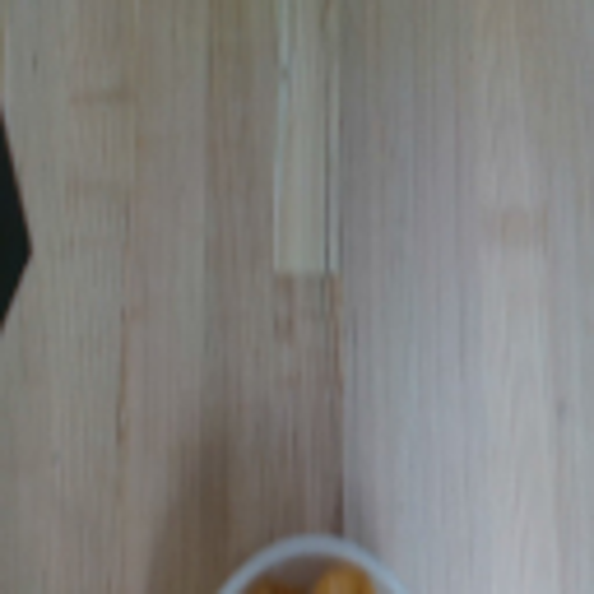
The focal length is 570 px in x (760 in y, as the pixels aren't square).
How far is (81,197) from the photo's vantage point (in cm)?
26.9

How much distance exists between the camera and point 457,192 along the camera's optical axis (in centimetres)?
26.6

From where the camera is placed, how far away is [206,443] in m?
0.257

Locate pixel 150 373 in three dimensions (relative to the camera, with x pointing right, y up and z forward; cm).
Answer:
(-6.7, -2.7, 26.1)

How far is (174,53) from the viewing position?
27.5 cm

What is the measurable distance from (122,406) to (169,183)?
0.080 meters

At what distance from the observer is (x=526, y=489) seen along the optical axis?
25.1 centimetres

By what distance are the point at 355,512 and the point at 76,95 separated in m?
0.194

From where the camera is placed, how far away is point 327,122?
27.0 cm

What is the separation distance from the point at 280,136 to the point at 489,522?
16.0 cm

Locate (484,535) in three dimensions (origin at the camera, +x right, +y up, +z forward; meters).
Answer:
(0.081, -0.078, 0.250)

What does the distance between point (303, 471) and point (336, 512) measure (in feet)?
0.064

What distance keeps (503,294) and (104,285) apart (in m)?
0.182

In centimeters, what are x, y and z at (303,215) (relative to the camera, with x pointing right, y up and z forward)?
(0.3, 2.8, 26.6)

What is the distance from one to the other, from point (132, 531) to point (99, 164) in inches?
4.98

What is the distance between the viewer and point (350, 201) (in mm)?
266

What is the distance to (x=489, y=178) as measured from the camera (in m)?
0.266

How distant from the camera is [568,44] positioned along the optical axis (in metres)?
0.273
